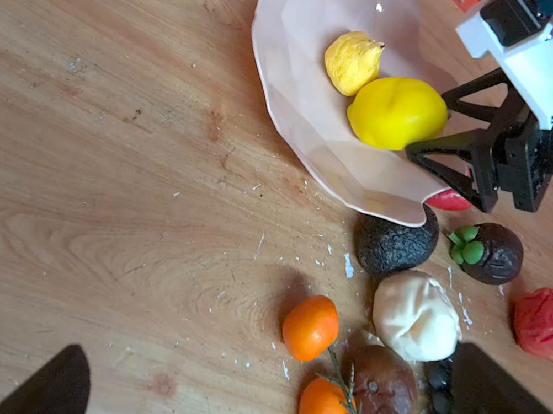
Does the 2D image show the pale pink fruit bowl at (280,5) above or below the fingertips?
The pale pink fruit bowl at (280,5) appears above the fingertips in the 2D image.
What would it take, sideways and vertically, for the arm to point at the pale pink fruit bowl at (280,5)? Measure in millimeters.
Approximately 13 millimeters to the right and 50 millimeters up.
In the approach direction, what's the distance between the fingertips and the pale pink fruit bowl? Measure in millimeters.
280 millimeters or so.
